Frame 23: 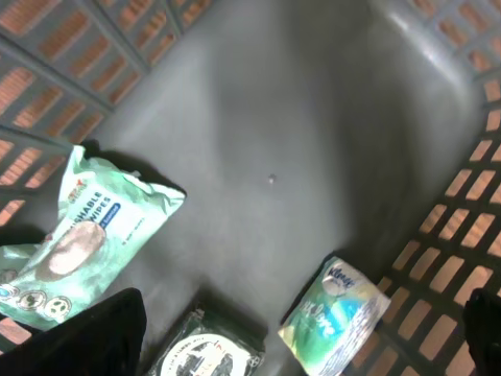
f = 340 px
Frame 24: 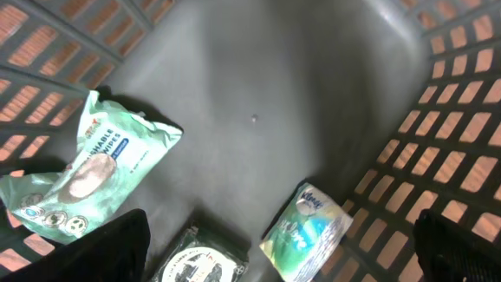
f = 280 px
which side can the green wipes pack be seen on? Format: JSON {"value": "left"}
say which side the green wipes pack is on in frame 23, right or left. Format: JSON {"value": "left"}
